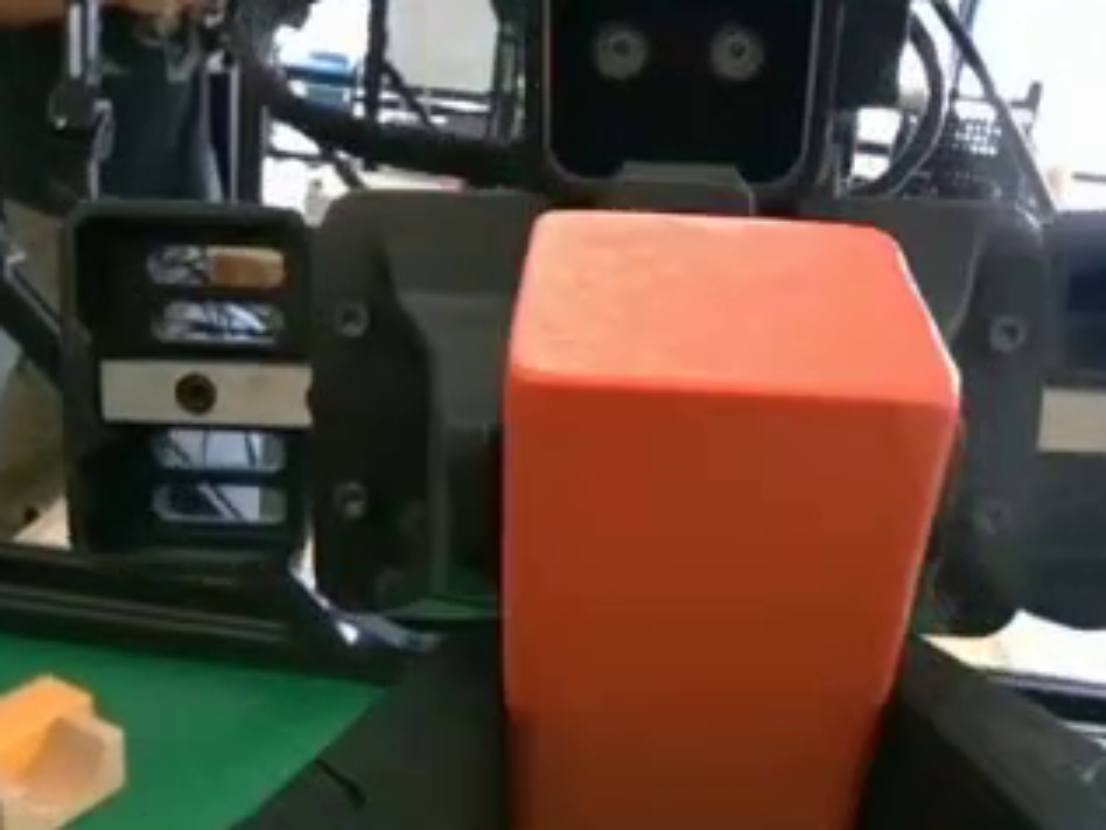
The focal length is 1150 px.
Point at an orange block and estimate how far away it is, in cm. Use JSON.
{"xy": [729, 400], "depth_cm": 7.6}
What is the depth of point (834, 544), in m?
0.08
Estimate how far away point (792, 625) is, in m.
0.08
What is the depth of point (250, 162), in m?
1.77
